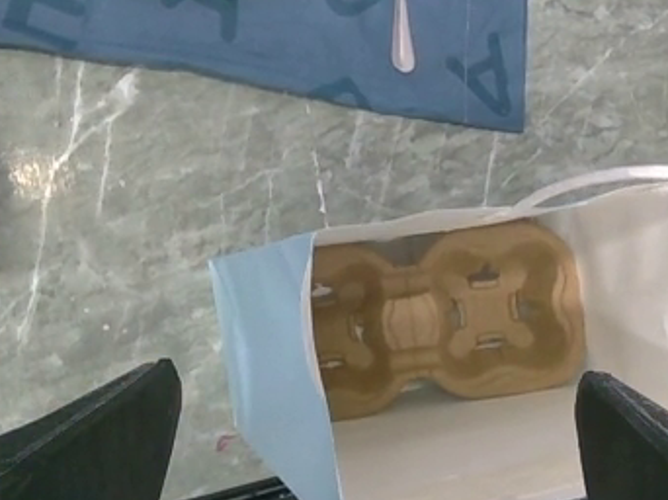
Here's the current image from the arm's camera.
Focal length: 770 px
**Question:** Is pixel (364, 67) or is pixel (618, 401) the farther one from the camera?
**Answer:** It would be pixel (364, 67).

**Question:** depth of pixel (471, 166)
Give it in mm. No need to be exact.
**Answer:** Looks like 558 mm.

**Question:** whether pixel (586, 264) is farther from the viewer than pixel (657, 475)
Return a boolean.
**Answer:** true

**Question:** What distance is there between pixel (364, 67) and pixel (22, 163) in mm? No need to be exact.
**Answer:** They're about 226 mm apart.

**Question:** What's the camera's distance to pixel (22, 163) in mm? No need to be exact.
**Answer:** Pixel (22, 163) sits about 475 mm away.

